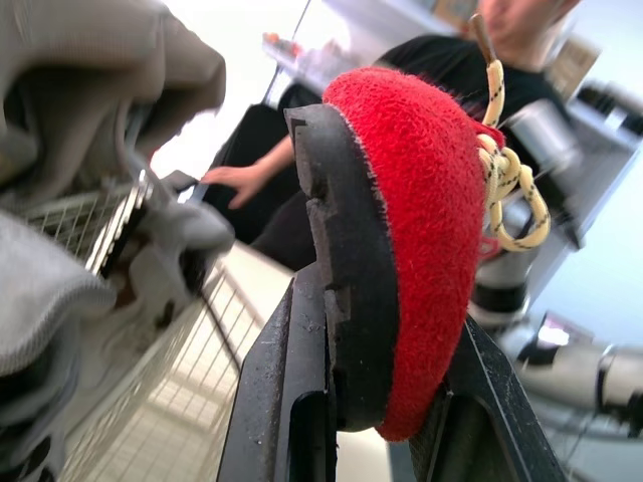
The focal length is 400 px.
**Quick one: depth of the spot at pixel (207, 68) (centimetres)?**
20.5 cm.

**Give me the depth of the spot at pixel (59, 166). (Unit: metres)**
0.167 m.

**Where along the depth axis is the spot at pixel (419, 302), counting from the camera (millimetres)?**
57 mm.

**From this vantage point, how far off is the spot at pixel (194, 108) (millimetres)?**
229 mm.

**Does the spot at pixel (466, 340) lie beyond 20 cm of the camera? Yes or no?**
No.

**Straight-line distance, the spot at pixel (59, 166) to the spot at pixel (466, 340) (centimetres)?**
17.6 cm.

